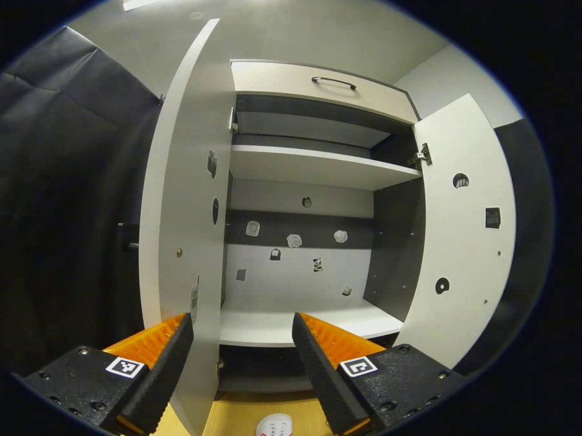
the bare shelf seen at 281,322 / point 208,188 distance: 45.2 cm
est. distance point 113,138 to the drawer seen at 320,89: 70.7 cm
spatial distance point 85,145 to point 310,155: 66.9 cm
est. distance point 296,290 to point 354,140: 60.9 cm
